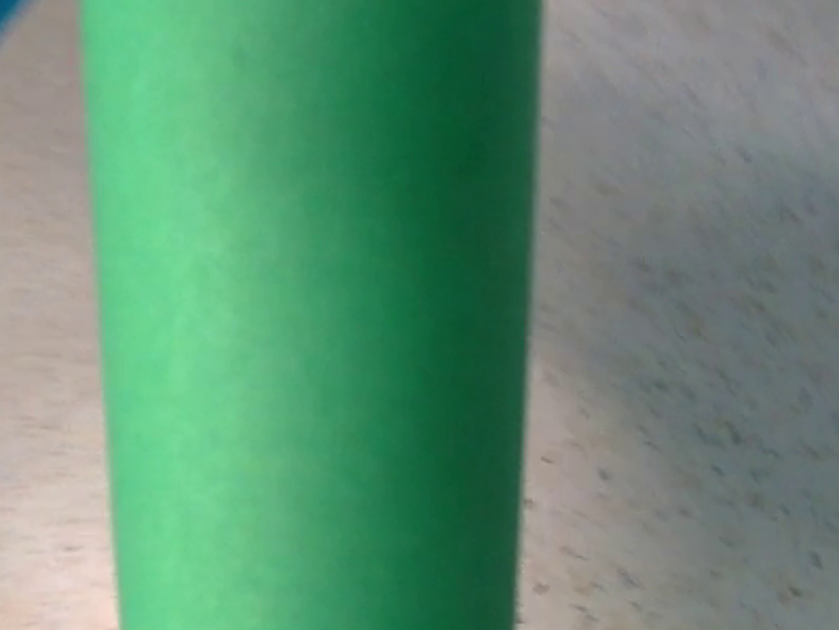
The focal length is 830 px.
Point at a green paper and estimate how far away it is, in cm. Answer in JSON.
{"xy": [311, 81], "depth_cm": 4.1}
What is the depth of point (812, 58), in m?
0.285
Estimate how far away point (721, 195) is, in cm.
28.3
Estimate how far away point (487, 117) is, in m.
0.043
